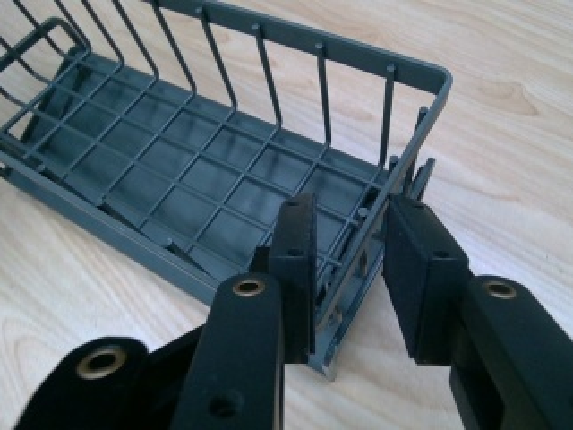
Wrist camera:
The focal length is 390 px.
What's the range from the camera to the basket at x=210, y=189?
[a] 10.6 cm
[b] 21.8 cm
b
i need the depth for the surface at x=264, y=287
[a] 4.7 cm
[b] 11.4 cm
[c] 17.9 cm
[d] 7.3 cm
d
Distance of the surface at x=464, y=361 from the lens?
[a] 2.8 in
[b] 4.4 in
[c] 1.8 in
a
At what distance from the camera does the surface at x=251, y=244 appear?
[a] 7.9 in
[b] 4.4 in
a
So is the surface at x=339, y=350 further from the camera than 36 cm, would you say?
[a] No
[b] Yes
a
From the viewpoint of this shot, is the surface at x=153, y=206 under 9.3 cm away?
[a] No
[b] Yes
a
